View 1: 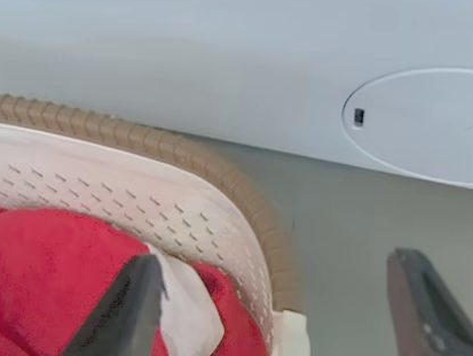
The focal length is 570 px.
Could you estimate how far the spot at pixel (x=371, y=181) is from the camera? 14.3 inches
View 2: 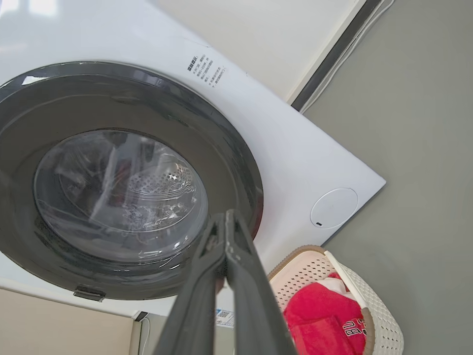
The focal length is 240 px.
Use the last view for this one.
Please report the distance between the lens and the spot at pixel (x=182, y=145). 14.2 inches
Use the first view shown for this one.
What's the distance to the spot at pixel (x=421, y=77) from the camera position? 7.9 inches
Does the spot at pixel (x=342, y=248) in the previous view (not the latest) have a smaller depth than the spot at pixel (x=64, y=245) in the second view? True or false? true
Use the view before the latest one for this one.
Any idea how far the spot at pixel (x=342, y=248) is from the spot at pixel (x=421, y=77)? 6.8 inches
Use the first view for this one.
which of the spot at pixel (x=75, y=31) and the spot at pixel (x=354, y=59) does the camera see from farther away the spot at pixel (x=75, y=31)
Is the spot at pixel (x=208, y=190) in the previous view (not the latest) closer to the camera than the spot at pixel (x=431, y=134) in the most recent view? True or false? true
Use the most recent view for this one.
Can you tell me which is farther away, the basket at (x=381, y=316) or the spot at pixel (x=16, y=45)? the basket at (x=381, y=316)
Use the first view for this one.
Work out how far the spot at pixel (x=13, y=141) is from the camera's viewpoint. 10.2 inches
